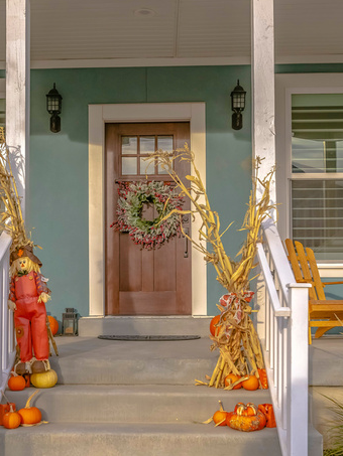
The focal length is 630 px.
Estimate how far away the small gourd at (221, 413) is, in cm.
348.6
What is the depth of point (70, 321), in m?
6.191
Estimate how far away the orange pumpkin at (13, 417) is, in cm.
347.9
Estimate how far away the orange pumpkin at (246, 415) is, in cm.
339.3
